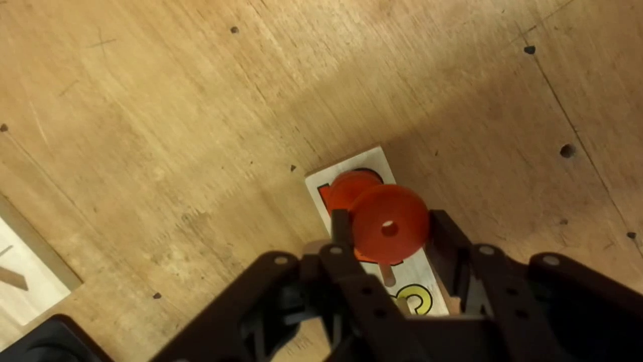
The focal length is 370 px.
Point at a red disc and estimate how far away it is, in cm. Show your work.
Pixel: (389, 211)
Edges: (386, 184), (394, 262)
Span in the image = sqrt((394 - 386)^2 + (262 - 184)^2) = 78 px
Actual span: about 3.5 cm
Distance from the camera = focal length * actual span / span in the image = 370 * 3.5 / 78 = 16.6 cm
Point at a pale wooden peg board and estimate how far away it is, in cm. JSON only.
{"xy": [416, 283], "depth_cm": 26.4}
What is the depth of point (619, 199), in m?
0.245
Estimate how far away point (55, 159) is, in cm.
25.1
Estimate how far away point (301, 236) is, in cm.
25.9
